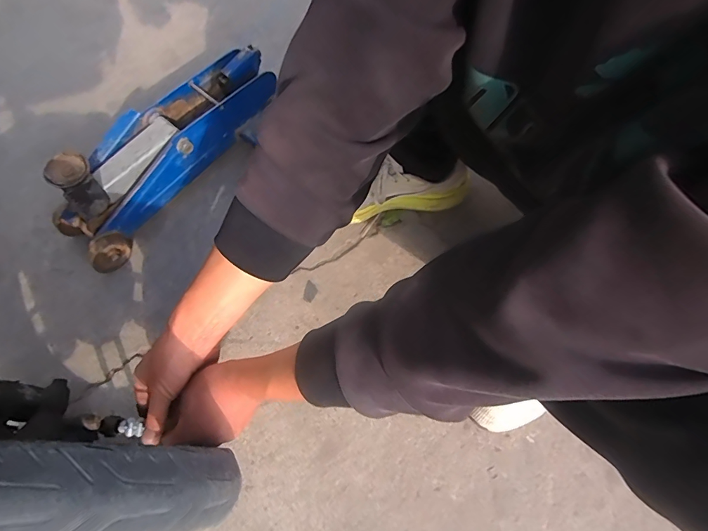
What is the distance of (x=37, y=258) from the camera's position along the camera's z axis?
1.960 ft

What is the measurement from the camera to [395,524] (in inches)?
19.86

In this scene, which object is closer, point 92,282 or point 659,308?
point 659,308

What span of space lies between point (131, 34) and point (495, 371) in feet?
3.219

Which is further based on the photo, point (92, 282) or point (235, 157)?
point (235, 157)

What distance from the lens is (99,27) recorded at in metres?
0.805

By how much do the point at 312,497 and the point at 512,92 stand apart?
500 millimetres

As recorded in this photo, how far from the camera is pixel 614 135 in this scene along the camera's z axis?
0.237m

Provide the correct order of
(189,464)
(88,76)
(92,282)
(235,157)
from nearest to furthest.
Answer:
(189,464) < (92,282) < (235,157) < (88,76)

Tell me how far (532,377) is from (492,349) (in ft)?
0.069

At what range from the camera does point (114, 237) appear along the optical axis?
56.5 cm

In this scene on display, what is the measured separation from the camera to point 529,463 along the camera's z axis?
53.5 cm

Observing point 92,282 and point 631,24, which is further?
point 92,282

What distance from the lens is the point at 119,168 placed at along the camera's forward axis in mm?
544

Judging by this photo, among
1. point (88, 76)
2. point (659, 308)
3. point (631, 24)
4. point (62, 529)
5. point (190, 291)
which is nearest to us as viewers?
point (659, 308)

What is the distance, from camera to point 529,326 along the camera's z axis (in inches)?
7.68

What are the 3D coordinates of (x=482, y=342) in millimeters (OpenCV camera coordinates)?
(64, 39, 208)

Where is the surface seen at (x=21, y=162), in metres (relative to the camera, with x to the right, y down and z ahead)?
(-0.600, -0.185, 0.660)

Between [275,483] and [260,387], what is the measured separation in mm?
241

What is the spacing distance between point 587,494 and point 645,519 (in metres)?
0.069

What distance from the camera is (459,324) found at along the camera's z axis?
218 millimetres

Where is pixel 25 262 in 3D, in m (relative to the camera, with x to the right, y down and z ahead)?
(-0.531, -0.005, 0.591)

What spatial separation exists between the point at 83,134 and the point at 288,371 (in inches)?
26.73
